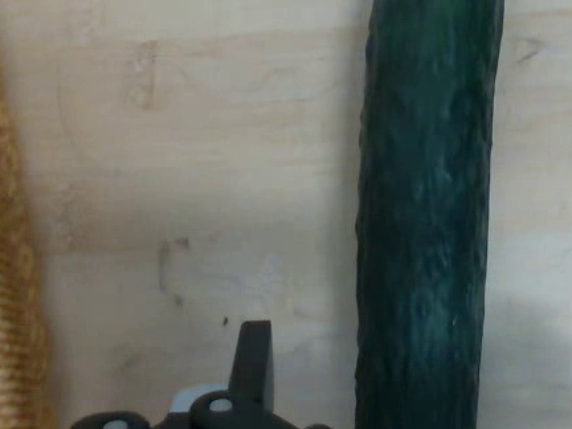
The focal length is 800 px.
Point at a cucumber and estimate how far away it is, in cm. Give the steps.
Location: (437, 19)
Endpoints: (359, 195), (487, 204)
Size in the image = √((487 - 359)² + (204 - 195)²) = 128 px
Physical size ≈ 3.5 cm
Depth = focal length · physical size / size in the image = 800 · 3.5 / 128 = 21.9 cm
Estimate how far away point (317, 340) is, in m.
0.249
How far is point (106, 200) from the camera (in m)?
0.264
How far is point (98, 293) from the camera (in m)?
0.260
